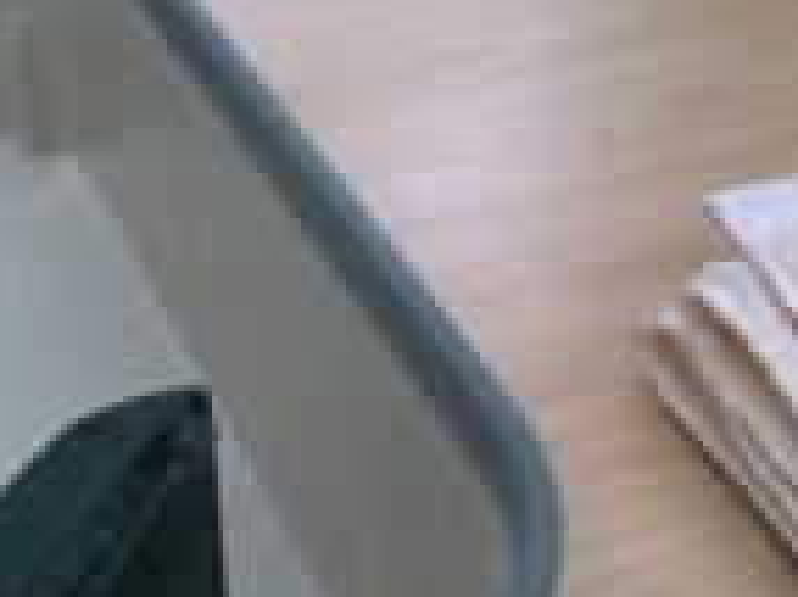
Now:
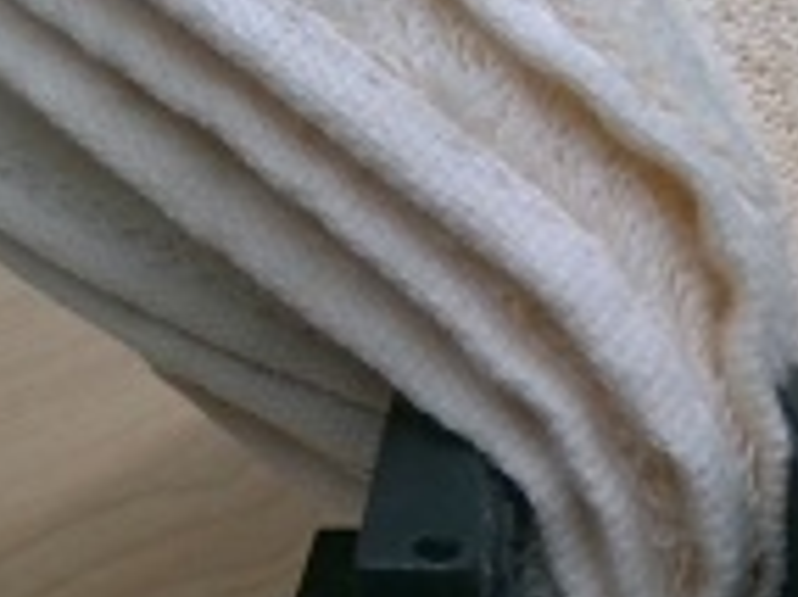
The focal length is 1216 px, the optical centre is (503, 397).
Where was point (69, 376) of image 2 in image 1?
[560, 273]
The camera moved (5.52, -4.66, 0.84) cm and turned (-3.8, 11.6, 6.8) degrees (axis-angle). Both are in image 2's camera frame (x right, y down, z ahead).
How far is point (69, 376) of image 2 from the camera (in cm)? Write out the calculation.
Same point in image 1: (560, 273)
Lens distortion: small
Without the rotation = (560, 273) rotated by (3.8, -11.6, -6.8) degrees = (292, 198)
Disparity in x = 292 - 69 = 223 px
Pixels from centre = 292 - 503 = -211 px
Depth = (focal length * move right - pixels from centre * move ahead) / disparity = (1216 * 5.52 - (-211) * 0.84) / 223 = (6712.32 - (-177.24)) / 223 = 6889.56 / 223 = 30.9 cm
